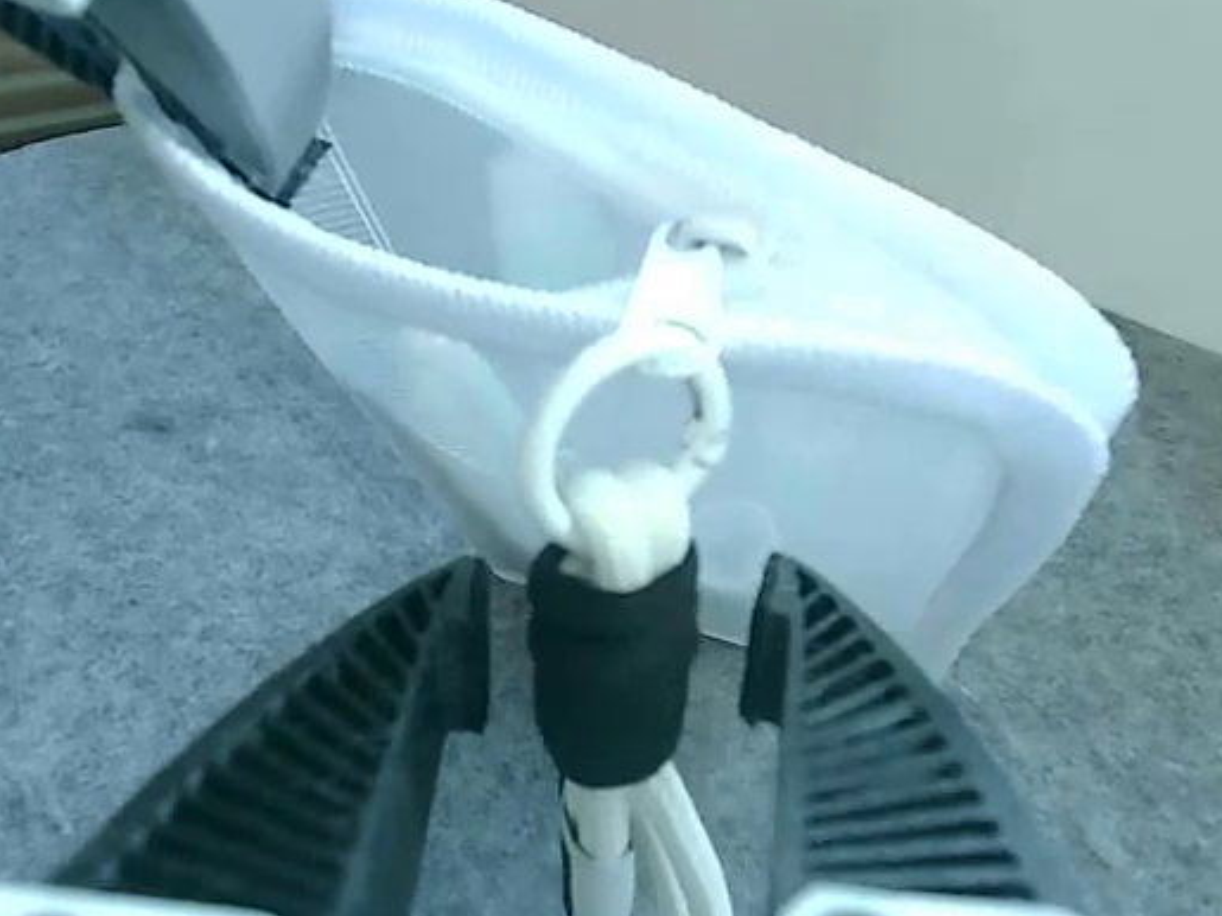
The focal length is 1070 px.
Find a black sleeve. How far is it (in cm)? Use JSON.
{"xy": [615, 658], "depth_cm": 10.7}
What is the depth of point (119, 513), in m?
0.332
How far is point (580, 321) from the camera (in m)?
0.104
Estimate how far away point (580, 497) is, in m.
0.099
